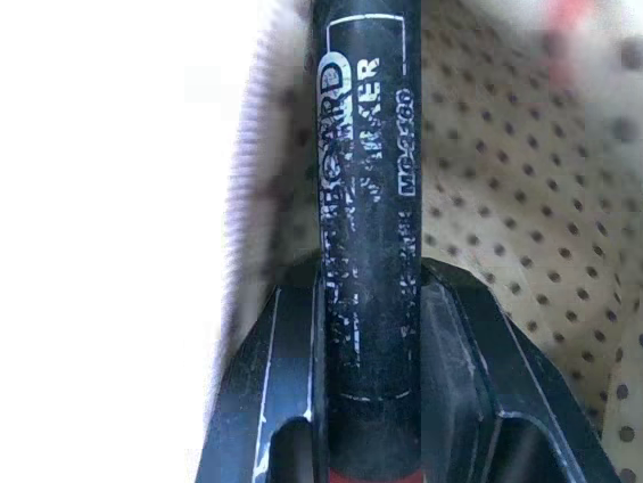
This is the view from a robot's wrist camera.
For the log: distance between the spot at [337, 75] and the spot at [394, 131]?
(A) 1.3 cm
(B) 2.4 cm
A
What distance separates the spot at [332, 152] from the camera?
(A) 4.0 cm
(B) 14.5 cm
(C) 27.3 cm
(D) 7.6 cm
D
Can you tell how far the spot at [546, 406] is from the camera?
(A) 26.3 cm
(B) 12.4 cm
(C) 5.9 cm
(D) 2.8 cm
C
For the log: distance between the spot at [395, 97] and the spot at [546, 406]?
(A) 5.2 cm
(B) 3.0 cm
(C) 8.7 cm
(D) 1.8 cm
A
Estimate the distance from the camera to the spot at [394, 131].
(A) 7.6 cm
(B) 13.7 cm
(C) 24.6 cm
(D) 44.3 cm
A
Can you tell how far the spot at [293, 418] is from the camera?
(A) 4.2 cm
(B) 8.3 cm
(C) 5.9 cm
C
